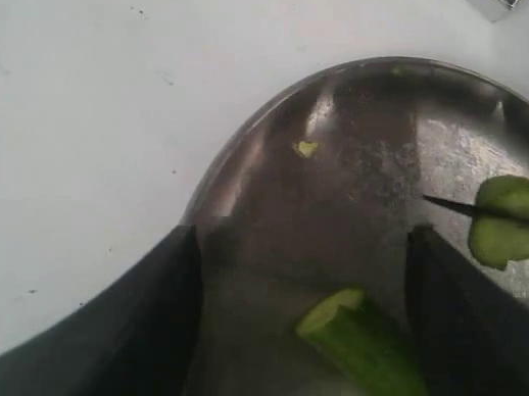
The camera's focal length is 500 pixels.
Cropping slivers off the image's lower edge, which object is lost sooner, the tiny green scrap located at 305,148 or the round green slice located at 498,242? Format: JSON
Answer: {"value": "the round green slice"}
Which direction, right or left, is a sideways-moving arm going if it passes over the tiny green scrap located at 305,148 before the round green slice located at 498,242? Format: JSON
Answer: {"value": "right"}
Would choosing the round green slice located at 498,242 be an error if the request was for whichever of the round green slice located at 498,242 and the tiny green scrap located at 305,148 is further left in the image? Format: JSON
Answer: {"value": "yes"}
